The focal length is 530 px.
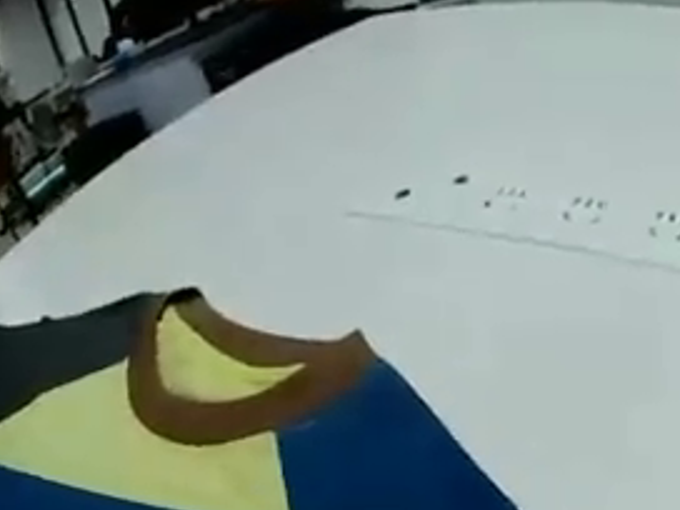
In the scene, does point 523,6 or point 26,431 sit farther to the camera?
point 523,6

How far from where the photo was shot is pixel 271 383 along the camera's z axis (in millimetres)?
198

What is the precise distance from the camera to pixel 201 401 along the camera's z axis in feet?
0.672

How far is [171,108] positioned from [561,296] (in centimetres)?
220.2

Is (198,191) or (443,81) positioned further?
(443,81)

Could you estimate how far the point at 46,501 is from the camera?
7.61 inches

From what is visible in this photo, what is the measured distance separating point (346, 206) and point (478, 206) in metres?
0.080

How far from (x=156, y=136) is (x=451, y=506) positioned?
639 mm

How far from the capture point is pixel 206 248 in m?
0.326

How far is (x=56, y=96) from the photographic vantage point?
159.88 inches

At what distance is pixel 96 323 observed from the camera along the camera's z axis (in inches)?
11.66

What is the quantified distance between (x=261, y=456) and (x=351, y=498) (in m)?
0.040

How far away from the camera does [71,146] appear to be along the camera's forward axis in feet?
8.138

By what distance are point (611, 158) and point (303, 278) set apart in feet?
0.593

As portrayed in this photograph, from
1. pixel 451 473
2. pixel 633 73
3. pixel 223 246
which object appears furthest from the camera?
pixel 633 73

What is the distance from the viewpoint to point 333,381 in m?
0.186

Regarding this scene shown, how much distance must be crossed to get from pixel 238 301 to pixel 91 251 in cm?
21.8

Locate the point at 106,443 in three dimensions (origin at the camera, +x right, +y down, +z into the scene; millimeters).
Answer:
(-108, 76, 208)

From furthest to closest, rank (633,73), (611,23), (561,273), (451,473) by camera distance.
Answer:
(611,23) > (633,73) > (561,273) > (451,473)

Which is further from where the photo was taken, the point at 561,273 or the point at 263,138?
the point at 263,138

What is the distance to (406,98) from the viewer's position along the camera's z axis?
441 mm

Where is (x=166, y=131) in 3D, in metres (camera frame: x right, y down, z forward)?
(-0.235, -0.166, 0.662)

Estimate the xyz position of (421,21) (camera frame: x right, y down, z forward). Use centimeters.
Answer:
(10.8, -37.4, 77.5)
